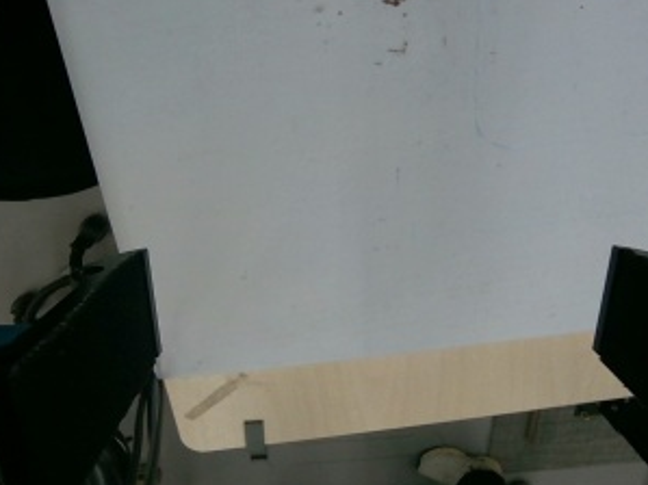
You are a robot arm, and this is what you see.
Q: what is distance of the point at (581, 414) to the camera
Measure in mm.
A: 1452 mm or so.
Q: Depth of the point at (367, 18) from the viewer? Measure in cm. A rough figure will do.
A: Roughly 33 cm from the viewpoint.
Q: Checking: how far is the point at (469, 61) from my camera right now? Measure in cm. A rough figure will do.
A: The depth is 35 cm.
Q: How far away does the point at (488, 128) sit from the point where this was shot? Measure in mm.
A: Depth: 376 mm.
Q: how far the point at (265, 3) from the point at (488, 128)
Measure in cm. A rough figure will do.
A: About 20 cm apart.
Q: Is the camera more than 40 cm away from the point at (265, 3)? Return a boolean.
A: False
